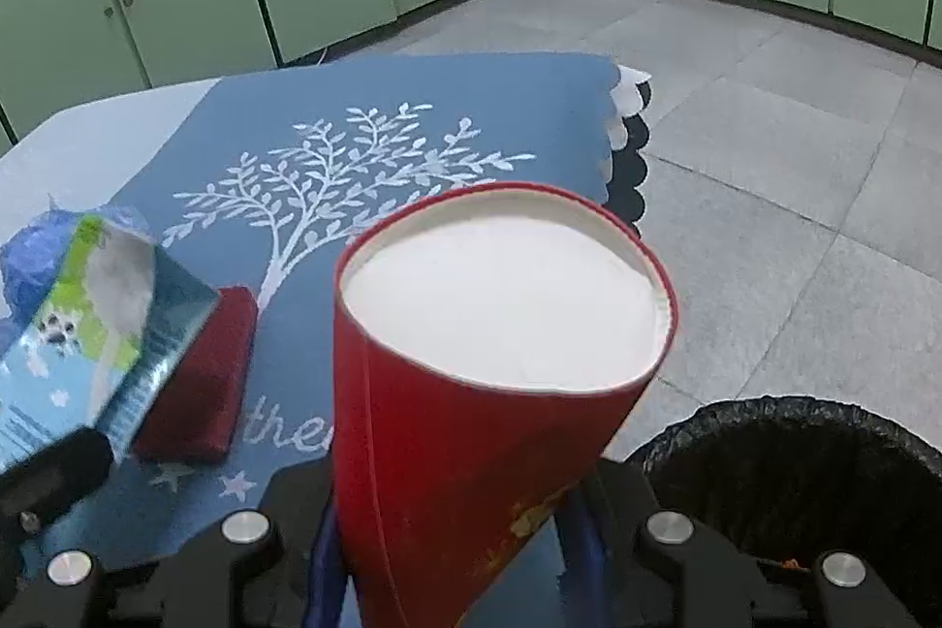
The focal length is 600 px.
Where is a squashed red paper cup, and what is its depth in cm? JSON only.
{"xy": [502, 322], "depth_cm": 7.6}
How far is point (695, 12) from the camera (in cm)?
180.9
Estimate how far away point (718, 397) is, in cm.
73.1
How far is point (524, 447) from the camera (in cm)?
6.9
